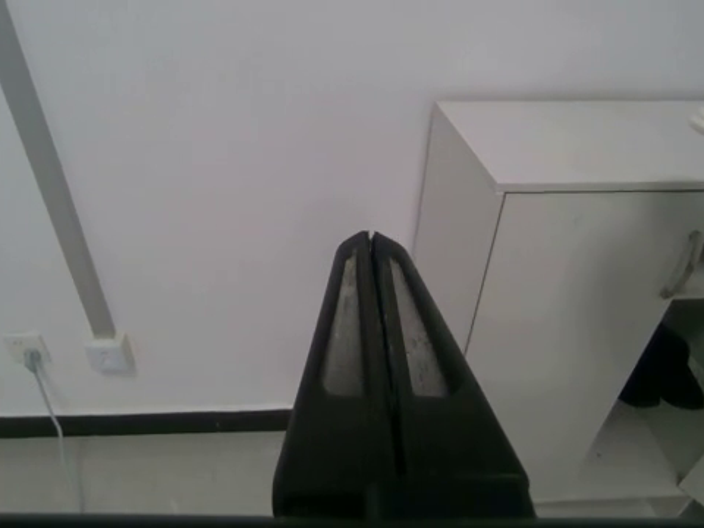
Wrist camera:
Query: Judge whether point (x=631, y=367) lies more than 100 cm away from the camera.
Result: Nope.
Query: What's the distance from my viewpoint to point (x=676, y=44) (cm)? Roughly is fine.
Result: 79
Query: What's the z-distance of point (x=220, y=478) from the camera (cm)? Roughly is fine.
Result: 108
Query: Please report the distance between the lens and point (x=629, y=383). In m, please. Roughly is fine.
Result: 0.91
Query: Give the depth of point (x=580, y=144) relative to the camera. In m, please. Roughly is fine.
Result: 0.62
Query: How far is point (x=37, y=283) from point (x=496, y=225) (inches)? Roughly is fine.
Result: 33
